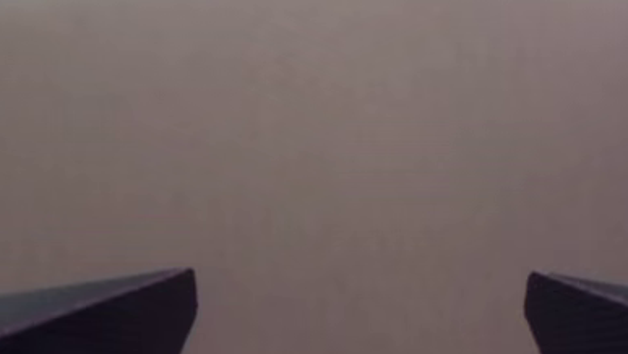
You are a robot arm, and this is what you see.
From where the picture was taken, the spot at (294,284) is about 35cm away.
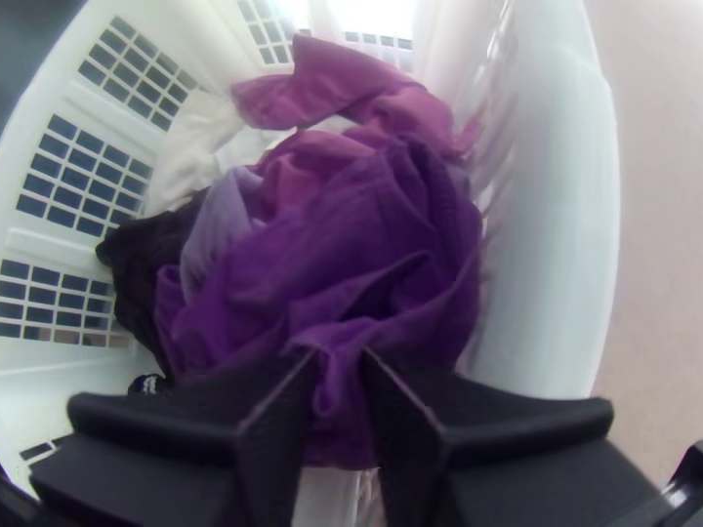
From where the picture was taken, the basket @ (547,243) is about 7cm away.
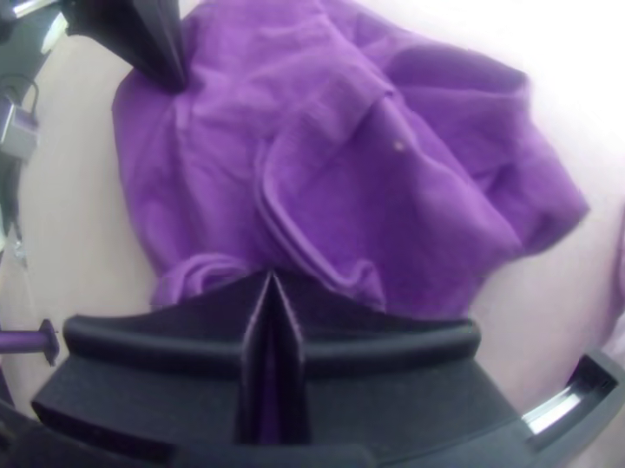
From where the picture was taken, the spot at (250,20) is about 14cm away.
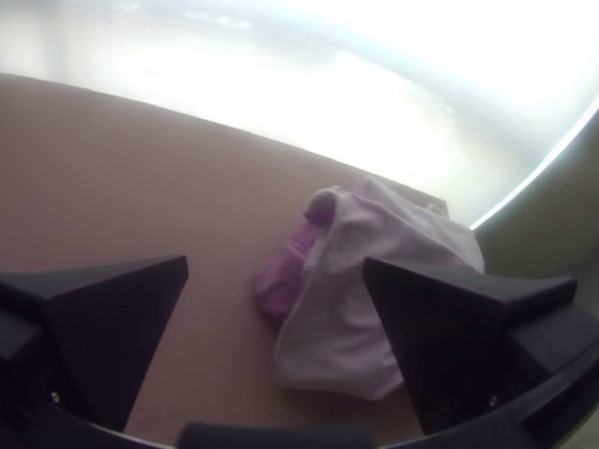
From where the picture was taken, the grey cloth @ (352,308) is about 27cm away.
